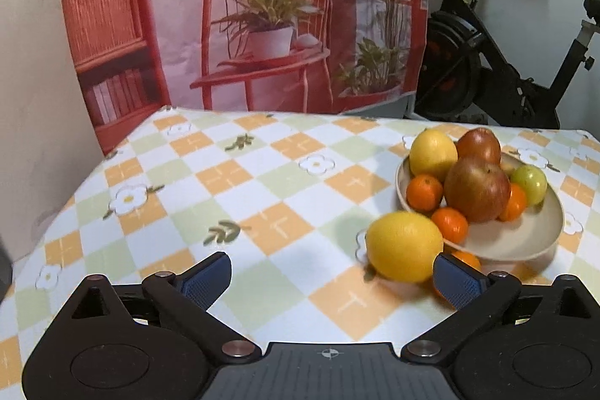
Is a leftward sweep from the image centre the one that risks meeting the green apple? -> no
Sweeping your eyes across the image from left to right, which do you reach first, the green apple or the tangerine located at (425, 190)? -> the tangerine
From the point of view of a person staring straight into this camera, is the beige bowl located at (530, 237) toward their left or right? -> left
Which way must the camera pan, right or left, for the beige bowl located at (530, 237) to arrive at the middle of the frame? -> right
